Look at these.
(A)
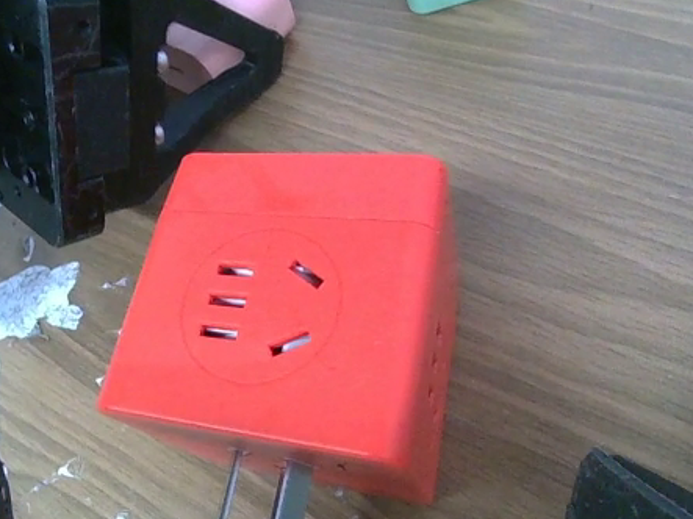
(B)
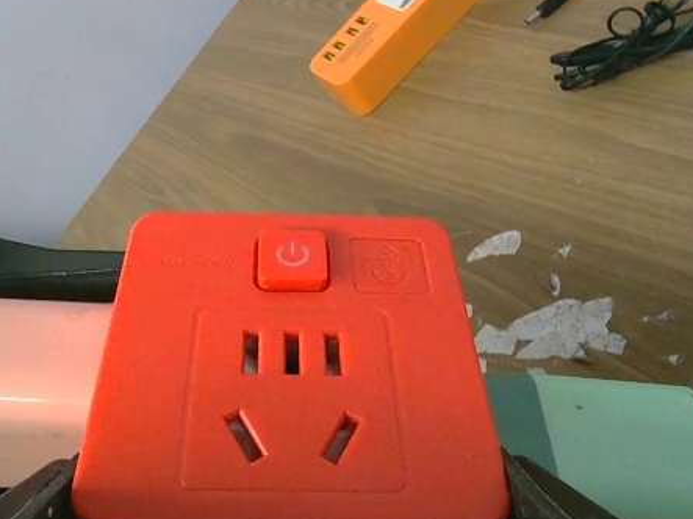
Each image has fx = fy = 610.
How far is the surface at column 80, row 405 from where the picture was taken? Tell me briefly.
The surface at column 80, row 405 sits about 100 mm away.
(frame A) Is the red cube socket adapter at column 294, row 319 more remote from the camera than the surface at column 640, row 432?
No.
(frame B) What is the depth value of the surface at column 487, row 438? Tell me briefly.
That's 87 mm.
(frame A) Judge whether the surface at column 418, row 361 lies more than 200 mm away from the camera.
No.
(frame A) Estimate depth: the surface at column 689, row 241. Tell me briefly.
Roughly 163 mm.
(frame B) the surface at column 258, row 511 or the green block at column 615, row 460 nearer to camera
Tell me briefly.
The surface at column 258, row 511 is nearer.
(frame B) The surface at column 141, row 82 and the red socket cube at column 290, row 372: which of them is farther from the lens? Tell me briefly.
Farther: the surface at column 141, row 82
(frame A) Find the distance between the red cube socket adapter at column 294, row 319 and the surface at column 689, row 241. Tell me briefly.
Best guess: 111 mm.
